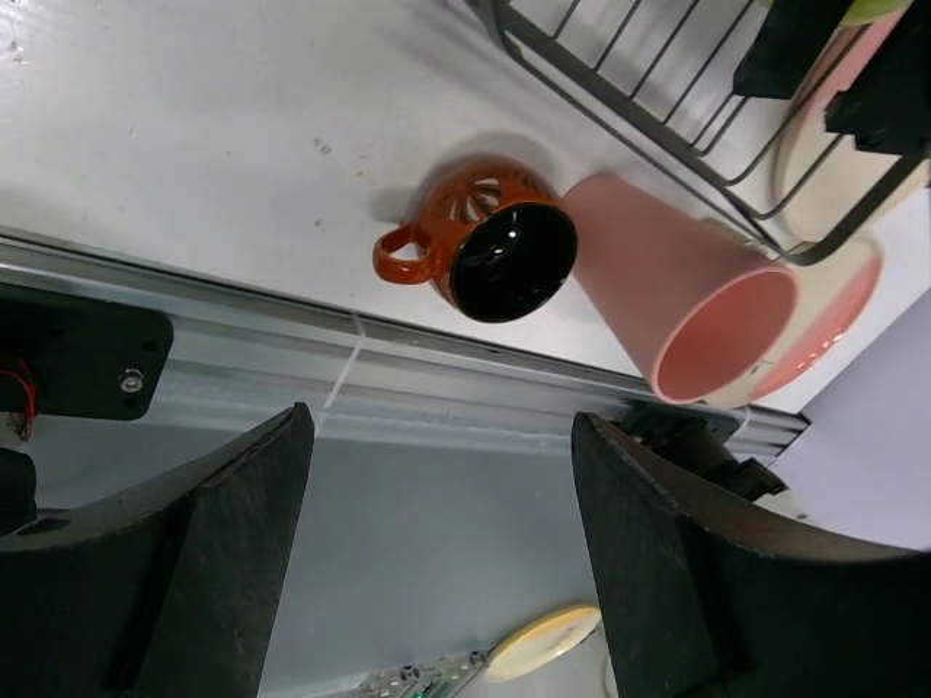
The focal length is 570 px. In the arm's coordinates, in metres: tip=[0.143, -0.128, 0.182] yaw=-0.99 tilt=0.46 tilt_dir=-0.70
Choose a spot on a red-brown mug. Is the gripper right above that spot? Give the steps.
Red-brown mug: pixel (515, 258)
Where the gripper would land: (292, 156)
Gap right in the picture ≈ 0.106 m
Gap up in the picture ≈ -0.067 m
Picture right, in the arm's axes = (cos(yaw), sin(yaw)) = (cos(-0.99), sin(-0.99)) = (0.549, -0.836)
Picture up, in the arm's axes = (-sin(yaw), cos(yaw)) = (0.836, 0.549)
Move = gap right * picture right + gap up * picture up = 0.106 * (0.549, -0.836) + (-0.067) * (0.836, 0.549) = (0.002, -0.125) m
Target = tip + move = (0.143, -0.128) + (0.002, -0.125) = (0.145, -0.253) m
Distance to move = sqrt(0.002^2 + (-0.125)^2) = 0.125 m
Lined up (within 0.02 m)? 0.125 >= 0.02, so no
